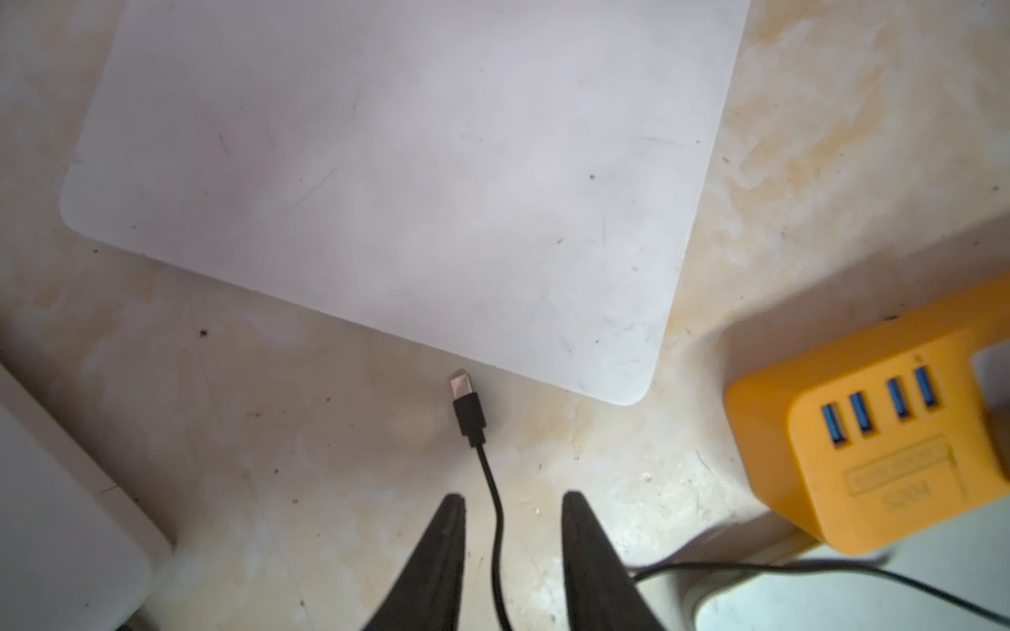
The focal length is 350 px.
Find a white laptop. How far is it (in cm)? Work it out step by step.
Position in the image: (410, 191)
Opposite edges: (110, 50), (697, 206)
Apparent span = √((697 - 110)² + (206 - 50)²) = 607 px
Physical span ≈ 21.1 cm
Distance from the camera = focal length × physical span / apparent span = 350 × 21.1 / 607 = 12.2 cm
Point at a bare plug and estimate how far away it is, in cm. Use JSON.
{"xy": [466, 401], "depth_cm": 12.8}
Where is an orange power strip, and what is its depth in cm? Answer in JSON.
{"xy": [875, 448], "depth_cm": 10.8}
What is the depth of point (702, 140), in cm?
12.6
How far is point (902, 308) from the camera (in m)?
0.140
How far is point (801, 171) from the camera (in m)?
0.141
